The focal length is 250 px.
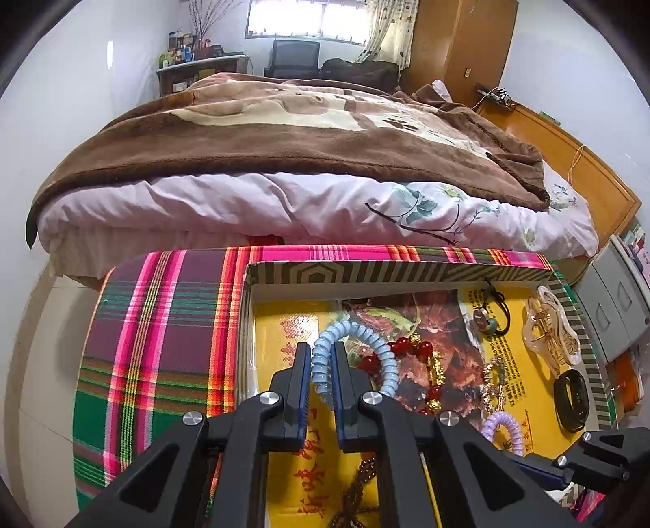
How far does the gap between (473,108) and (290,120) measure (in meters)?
1.692

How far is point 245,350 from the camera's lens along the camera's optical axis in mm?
127

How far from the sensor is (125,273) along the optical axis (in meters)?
0.167

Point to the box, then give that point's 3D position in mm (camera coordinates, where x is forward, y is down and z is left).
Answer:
(390,272), at (170, -8, -48)

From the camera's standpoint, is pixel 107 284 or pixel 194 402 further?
pixel 107 284

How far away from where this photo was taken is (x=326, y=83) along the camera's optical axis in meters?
1.169

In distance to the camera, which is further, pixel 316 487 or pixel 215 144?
pixel 215 144

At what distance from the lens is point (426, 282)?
0.183 metres

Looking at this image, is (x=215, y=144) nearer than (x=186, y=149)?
No

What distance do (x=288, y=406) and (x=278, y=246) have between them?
0.151 meters

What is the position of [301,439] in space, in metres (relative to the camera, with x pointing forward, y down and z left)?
(0.067, 0.048, 0.007)

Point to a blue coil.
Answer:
[358, 345]

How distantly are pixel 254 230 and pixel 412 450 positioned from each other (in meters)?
0.359

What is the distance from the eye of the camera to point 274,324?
16.0cm

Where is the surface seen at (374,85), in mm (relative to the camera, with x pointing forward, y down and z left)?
(1537, -1639, -428)

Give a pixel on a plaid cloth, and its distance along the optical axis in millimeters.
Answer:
[163, 333], 144 millimeters

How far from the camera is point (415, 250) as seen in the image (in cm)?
22.7

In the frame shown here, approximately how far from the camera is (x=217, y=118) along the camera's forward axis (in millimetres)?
474

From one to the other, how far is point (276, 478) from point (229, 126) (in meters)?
0.627

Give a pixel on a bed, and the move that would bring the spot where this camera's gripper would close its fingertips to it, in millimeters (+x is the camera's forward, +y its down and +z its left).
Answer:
(284,163), offset (250, -238, 62)

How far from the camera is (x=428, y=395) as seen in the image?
0.135m
